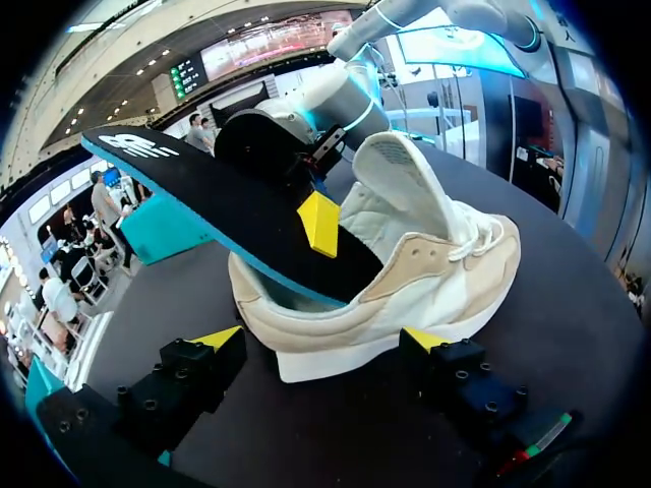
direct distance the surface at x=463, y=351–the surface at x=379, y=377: 11 cm
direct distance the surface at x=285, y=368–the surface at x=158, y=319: 27 cm
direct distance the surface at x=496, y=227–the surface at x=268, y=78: 778 cm
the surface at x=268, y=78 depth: 523 cm
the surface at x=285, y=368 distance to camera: 15 cm
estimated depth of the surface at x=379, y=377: 15 cm
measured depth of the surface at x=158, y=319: 27 cm
